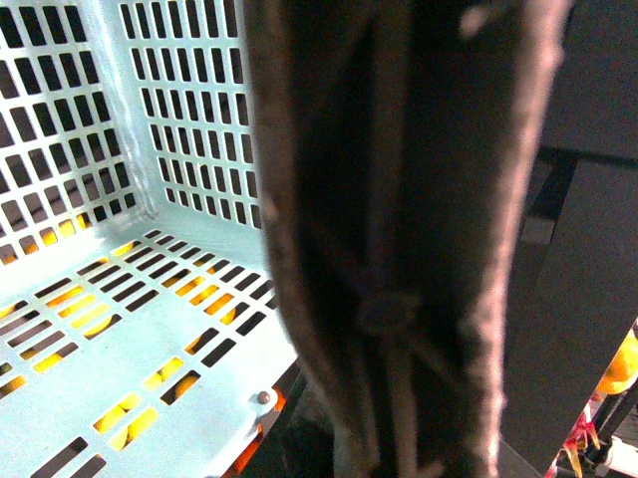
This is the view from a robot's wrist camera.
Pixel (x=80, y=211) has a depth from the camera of 11.9in.
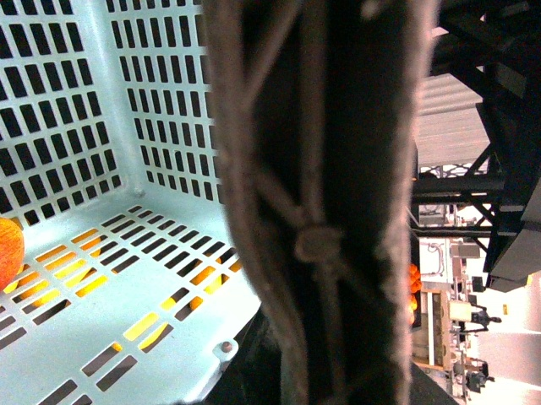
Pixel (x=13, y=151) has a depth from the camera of 10.5in.
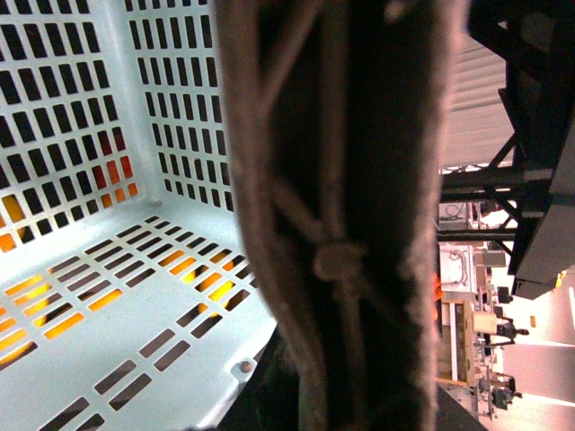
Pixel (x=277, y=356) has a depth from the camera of 3.2in.
